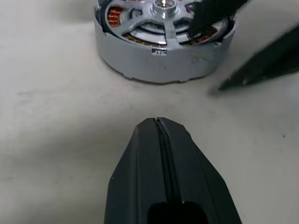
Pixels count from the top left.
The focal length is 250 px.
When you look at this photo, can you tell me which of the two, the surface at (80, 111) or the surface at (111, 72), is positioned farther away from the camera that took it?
The surface at (111, 72)
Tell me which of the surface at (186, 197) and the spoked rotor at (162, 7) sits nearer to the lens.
The surface at (186, 197)
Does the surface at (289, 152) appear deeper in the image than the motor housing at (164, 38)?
No
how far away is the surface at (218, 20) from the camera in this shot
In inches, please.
5.4 inches
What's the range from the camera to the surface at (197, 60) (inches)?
5.7 inches
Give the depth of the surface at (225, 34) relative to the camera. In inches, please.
6.0 inches
